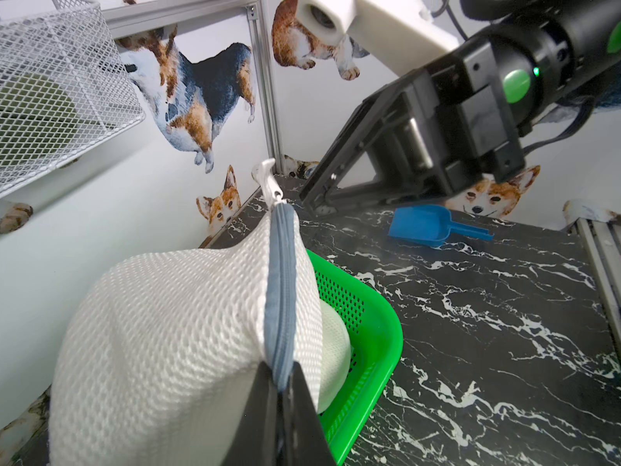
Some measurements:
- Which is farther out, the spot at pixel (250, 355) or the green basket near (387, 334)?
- the green basket near (387, 334)
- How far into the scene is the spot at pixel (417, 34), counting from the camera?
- 17 cm
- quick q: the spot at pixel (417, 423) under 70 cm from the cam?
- yes
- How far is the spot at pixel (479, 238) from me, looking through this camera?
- 59 cm
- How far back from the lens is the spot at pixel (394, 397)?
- 39 cm
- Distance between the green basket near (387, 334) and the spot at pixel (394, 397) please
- 10 cm
